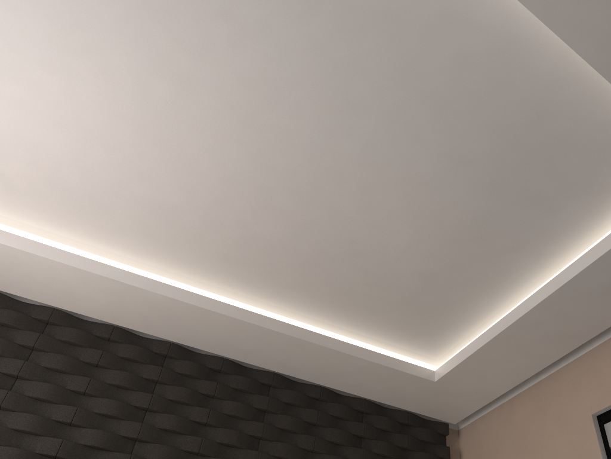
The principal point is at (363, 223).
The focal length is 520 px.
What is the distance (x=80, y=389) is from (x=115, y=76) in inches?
81.3

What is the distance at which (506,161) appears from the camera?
2.68 m

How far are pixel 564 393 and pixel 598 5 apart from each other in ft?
8.78

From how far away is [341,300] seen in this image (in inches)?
143

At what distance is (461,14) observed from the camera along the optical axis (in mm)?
2150

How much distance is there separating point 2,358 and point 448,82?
3.15 metres

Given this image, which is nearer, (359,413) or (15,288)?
(15,288)

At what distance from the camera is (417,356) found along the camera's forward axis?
13.5 ft

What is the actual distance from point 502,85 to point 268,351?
2522 millimetres

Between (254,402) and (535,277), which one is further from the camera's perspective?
(254,402)

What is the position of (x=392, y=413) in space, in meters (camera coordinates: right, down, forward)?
(0.24, 1.57, 4.35)

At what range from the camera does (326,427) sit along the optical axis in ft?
13.1

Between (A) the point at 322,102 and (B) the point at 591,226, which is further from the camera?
(B) the point at 591,226

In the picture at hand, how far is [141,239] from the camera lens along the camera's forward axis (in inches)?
130

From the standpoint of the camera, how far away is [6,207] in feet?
10.4

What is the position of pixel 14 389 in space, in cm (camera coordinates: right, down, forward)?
(-214, 101, 322)

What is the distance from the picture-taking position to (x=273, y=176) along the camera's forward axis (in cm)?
285

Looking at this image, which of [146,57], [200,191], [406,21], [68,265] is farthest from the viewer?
[68,265]

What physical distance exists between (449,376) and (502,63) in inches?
97.4

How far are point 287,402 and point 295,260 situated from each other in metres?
1.27

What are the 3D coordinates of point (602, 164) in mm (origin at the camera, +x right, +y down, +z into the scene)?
(1213, -304, 2656)

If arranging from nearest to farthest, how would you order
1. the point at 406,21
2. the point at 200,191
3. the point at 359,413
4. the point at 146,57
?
the point at 406,21 → the point at 146,57 → the point at 200,191 → the point at 359,413

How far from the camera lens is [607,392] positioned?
3320 mm
